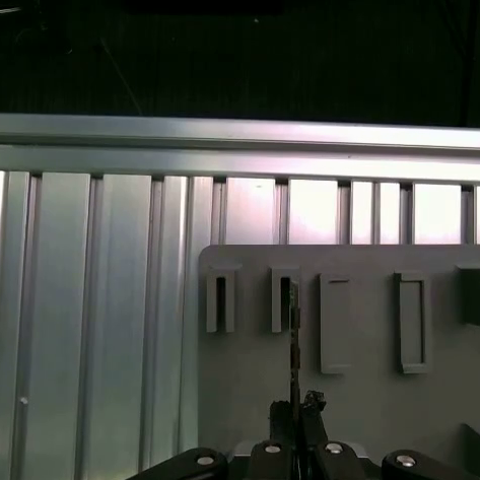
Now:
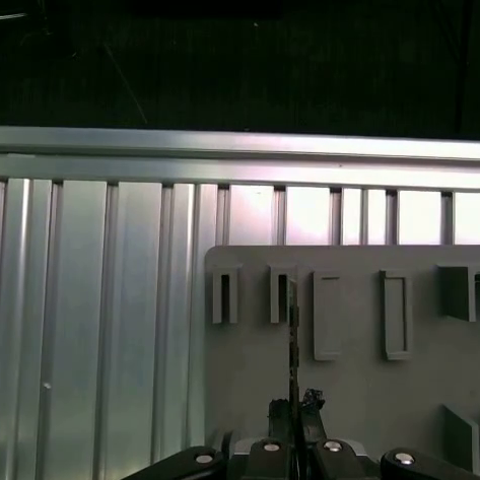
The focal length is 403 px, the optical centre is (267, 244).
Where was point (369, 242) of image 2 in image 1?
[382, 241]
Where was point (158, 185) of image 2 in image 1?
[148, 178]
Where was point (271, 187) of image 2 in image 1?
[273, 180]
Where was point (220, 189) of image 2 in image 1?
[216, 182]
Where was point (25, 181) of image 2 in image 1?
[0, 173]
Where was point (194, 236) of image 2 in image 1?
[187, 235]
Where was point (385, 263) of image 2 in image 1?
[400, 264]
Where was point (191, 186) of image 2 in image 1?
[184, 179]
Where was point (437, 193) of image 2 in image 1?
[457, 187]
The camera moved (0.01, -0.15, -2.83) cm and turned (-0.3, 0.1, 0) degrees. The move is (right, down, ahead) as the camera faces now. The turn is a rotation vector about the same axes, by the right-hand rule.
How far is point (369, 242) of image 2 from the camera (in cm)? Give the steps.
Same point in image 1: (382, 241)
Lens distortion: small
Without the rotation = (382, 241) rotated by (0.3, -0.1, 0) degrees = (381, 239)
Disparity in x = 381 - 369 = 12 px
Pixels from centre = 381 - 267 = 114 px
Depth = (focal length * move right - pixels from centre * move ahead) / disparity = (403 * 0.01 - 114 * (-2.83)) / 12 = (4.03 - (-322.62)) / 12 = 326.65 / 12 = 27.2 cm
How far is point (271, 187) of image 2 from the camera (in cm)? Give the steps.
Same point in image 1: (273, 180)
Lens distortion: small
Without the rotation = (273, 180) rotated by (0.3, -0.1, 0) degrees = (272, 178)
Disparity in y = 178 - 187 = -9 px, too small to triangulate
Estimated depth ≈ 28.3 cm
